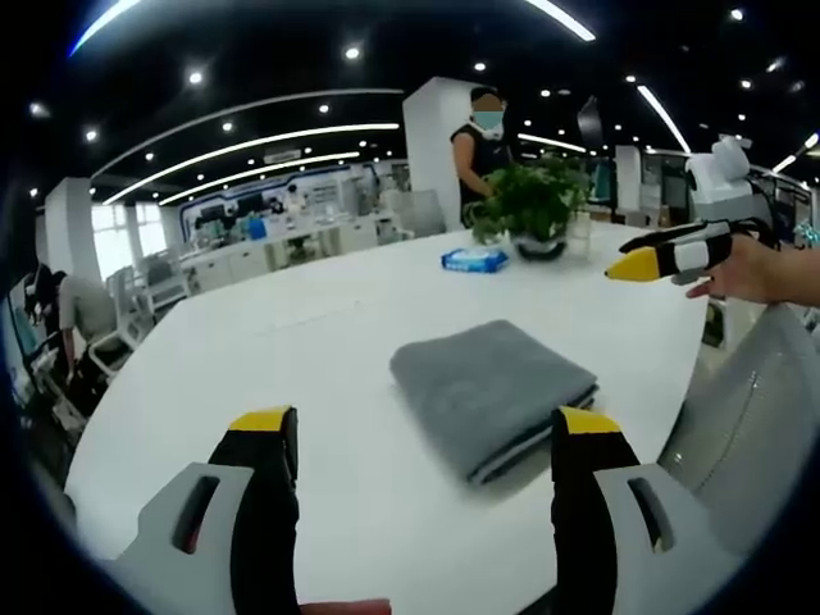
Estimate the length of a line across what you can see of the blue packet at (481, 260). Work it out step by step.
Real size ≈ 18.7 cm
Endpoints: (441, 260), (508, 260)
Apparent size = 508 − 441 = 67 px
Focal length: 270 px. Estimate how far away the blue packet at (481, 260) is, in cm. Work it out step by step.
Distance from the camera = focal length × real size ÷ apparent size = 270 × 18.7 ÷ 67 = 75.4 cm
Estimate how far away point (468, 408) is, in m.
0.229
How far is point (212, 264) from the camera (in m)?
1.943
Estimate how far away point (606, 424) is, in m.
0.080
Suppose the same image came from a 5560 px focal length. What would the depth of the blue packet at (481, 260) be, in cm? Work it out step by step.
Distance from the camera = focal length × real size ÷ apparent size = 5560 × 18.7 ÷ 67 = 1551.8 cm
